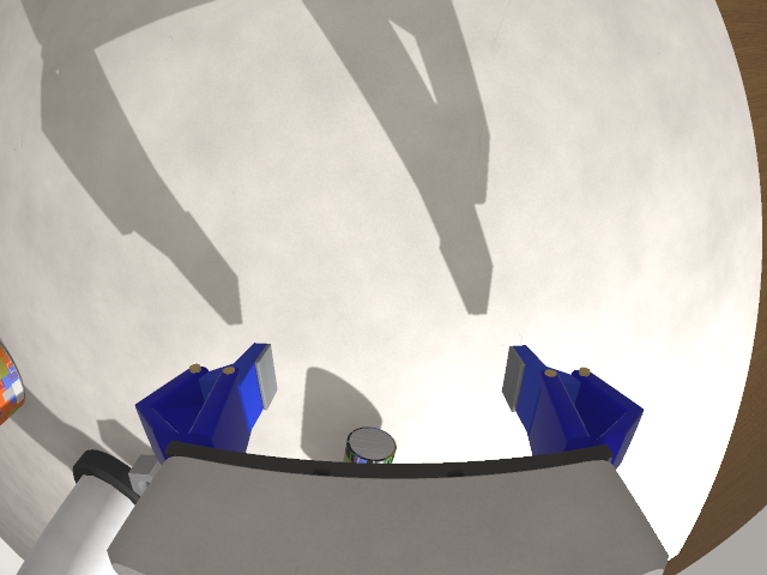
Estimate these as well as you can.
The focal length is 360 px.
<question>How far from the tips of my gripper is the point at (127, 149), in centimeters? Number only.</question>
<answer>16.5</answer>
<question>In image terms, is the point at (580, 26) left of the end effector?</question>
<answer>nope</answer>
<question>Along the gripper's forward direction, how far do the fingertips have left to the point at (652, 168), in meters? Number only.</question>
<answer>0.018</answer>
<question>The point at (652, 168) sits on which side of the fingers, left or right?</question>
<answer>right</answer>
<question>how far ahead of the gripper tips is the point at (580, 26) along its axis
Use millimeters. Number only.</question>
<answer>15</answer>
